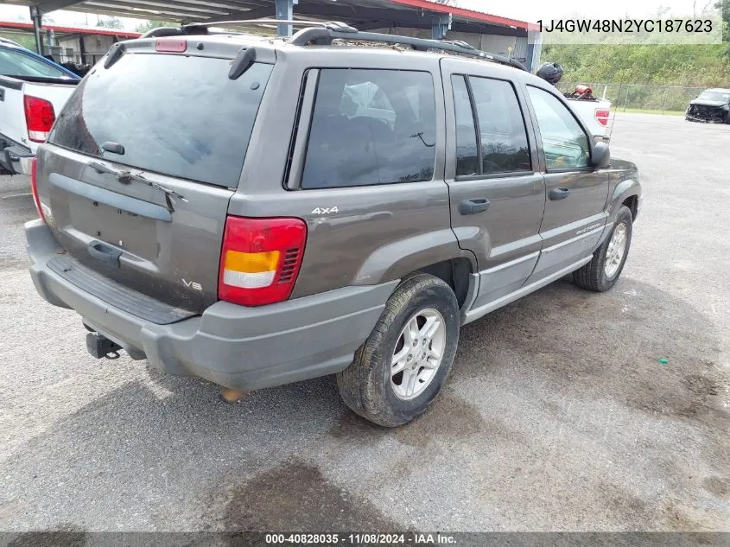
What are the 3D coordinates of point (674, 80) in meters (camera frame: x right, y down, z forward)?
(26.74, -16.66, 49.56)

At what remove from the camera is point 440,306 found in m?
3.07

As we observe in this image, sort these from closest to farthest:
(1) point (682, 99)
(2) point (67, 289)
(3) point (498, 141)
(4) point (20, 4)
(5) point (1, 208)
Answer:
(2) point (67, 289) → (3) point (498, 141) → (5) point (1, 208) → (4) point (20, 4) → (1) point (682, 99)

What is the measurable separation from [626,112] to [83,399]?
40679 millimetres

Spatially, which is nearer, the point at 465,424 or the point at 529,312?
the point at 465,424

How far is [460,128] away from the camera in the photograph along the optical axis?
3.05 meters

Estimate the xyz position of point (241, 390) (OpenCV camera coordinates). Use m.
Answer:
(-0.52, 0.49, 2.41)

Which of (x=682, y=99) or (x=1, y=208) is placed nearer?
(x=1, y=208)

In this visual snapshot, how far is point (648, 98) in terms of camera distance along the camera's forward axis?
40.4 m

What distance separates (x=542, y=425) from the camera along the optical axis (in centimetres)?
317

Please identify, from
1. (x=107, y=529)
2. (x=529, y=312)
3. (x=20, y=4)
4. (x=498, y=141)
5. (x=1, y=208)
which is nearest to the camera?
(x=107, y=529)

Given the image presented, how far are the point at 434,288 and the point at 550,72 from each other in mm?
8892

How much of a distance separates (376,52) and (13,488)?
254 cm

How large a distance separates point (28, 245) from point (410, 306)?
2.08 metres

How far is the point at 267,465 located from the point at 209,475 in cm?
27

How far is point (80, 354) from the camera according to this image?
3.60m

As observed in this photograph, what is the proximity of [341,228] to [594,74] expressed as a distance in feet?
214

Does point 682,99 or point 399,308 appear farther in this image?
point 682,99

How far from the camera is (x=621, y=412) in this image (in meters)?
3.34

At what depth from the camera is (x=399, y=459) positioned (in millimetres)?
2818

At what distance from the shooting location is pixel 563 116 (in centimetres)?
412

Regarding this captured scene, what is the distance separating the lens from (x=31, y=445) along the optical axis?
2.75 meters

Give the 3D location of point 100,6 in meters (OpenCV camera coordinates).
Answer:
(-7.21, -7.28, 15.64)
